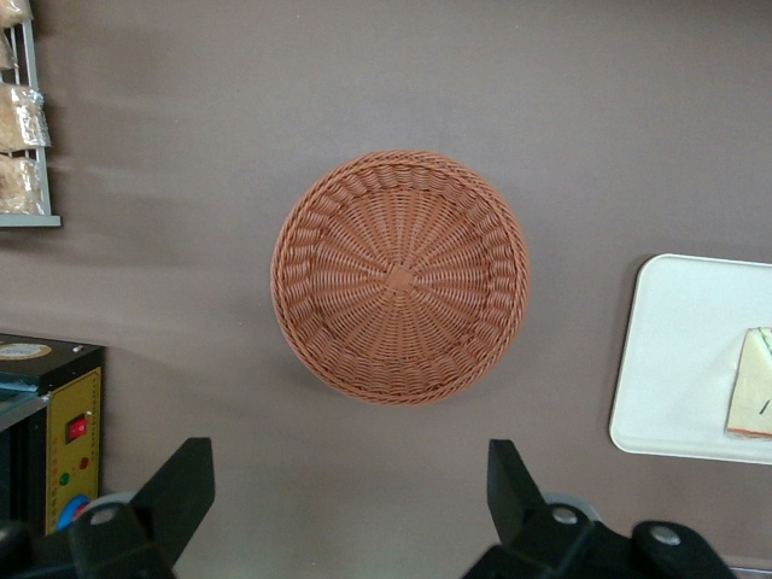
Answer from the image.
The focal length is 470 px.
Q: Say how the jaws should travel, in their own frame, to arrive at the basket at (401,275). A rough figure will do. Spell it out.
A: Right by twenty-nine millimetres, up by nine millimetres and forward by four hundred thirteen millimetres.
